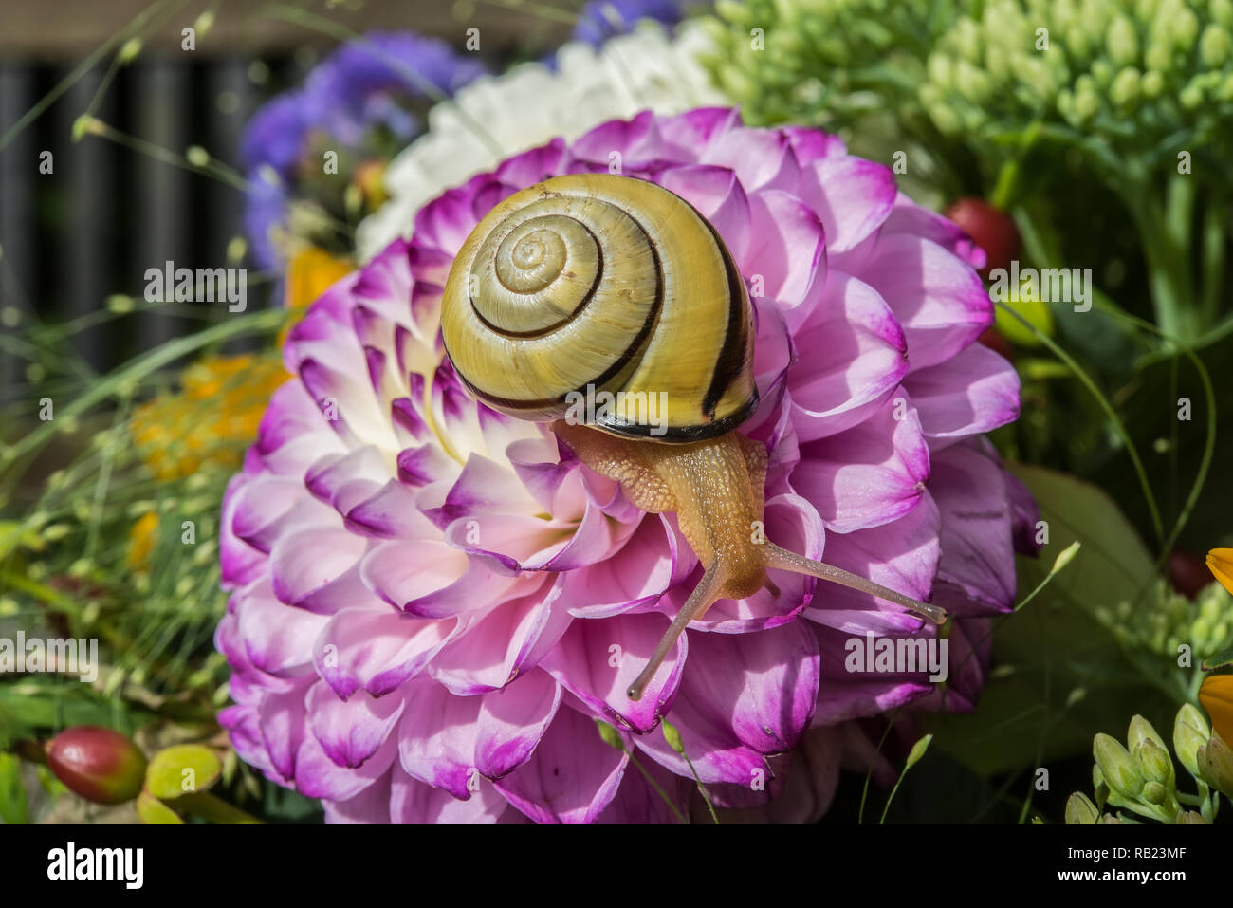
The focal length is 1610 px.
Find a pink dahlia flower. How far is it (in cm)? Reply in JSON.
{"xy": [568, 583], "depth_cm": 11.0}
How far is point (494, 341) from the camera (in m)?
0.103
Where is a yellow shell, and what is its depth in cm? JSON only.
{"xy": [602, 310], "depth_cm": 10.2}
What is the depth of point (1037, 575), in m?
0.124
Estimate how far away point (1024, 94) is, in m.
0.130
